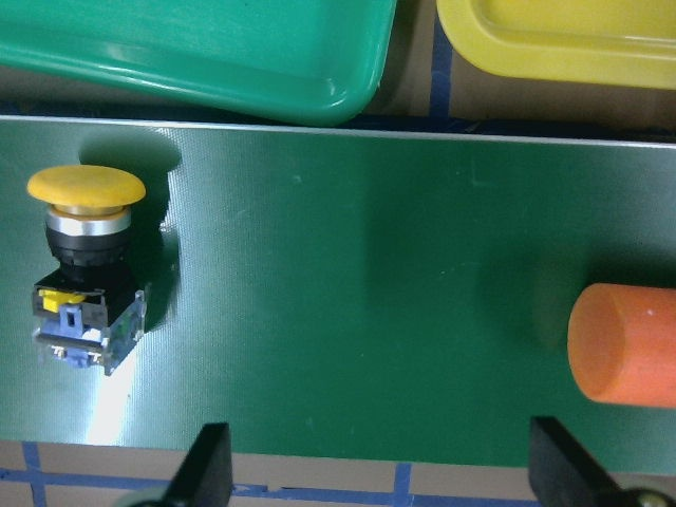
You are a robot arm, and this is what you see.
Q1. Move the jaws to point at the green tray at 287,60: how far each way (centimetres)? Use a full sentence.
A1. The in-plane displacement between the gripper axis and the green tray at 287,60 amounts to 3.8 cm left and 14.4 cm up.

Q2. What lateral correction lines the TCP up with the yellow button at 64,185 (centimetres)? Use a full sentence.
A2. With respect to the gripper tips, the lateral displacement of the yellow button at 64,185 is 11.2 cm left.

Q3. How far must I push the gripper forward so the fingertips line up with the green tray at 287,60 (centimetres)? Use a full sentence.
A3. In the gripper's forward direction, the gap from the tips to the green tray at 287,60 measures 10.2 cm.

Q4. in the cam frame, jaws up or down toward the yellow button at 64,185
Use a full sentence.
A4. In the wrist camera frame, the gripper points at the yellow button at 64,185 by going up.

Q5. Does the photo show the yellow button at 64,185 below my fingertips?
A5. No.

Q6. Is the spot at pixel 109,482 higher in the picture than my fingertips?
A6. No.

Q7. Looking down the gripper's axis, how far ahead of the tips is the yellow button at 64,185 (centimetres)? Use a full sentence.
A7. The axial distance from the jaws to the yellow button at 64,185 is 2.7 cm.

